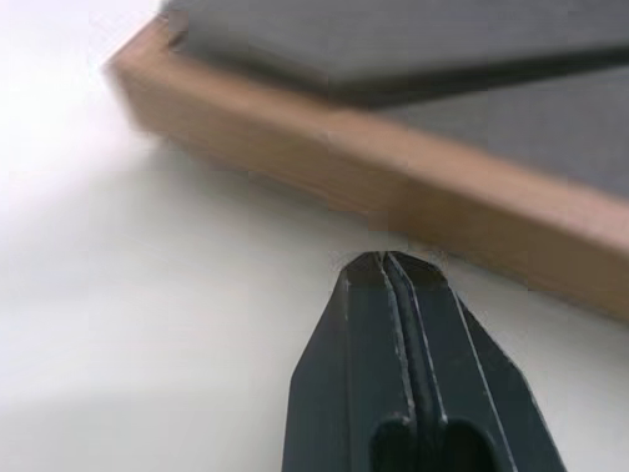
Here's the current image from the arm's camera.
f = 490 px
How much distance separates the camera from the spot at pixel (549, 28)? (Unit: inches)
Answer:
It's roughly 3.7 inches from the lens.
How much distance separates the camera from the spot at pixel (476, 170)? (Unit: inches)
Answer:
It's roughly 3.1 inches from the lens.
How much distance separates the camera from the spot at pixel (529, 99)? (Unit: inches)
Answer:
It's roughly 3.6 inches from the lens.
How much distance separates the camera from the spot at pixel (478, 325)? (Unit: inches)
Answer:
It's roughly 2.7 inches from the lens.
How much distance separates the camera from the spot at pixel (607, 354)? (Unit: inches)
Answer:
It's roughly 3.4 inches from the lens.
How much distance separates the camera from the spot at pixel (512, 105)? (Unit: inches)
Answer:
It's roughly 3.5 inches from the lens.
